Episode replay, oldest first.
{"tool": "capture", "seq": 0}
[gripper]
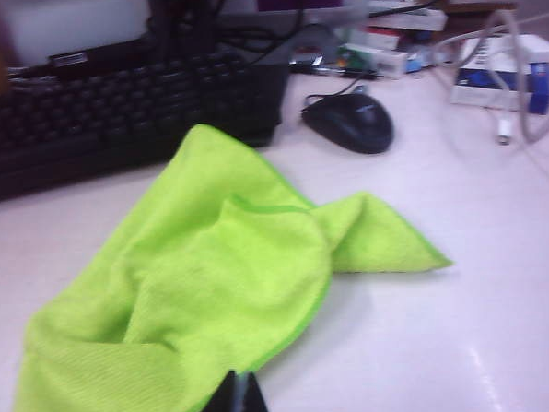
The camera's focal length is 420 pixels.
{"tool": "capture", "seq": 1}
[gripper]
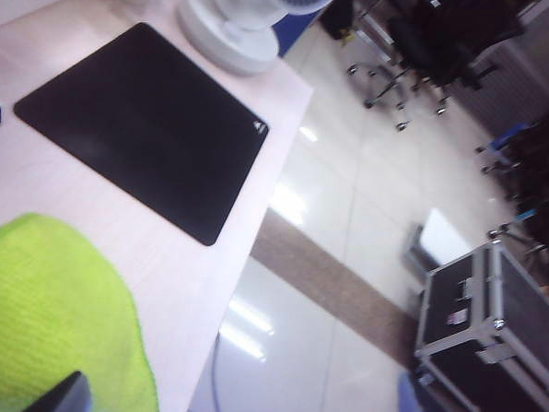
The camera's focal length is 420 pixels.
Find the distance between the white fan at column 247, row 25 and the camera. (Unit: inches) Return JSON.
{"result_in": 29.6}
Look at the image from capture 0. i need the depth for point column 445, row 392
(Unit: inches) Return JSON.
{"result_in": 8.3}
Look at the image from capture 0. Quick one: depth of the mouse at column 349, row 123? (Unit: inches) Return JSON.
{"result_in": 15.4}
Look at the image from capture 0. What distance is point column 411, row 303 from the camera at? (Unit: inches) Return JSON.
{"result_in": 10.0}
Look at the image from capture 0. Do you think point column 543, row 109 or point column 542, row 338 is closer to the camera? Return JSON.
{"result": "point column 542, row 338"}
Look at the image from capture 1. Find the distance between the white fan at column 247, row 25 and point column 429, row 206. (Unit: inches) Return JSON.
{"result_in": 101.6}
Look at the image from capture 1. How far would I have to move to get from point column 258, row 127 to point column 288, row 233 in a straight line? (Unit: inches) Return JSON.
{"result_in": 46.9}
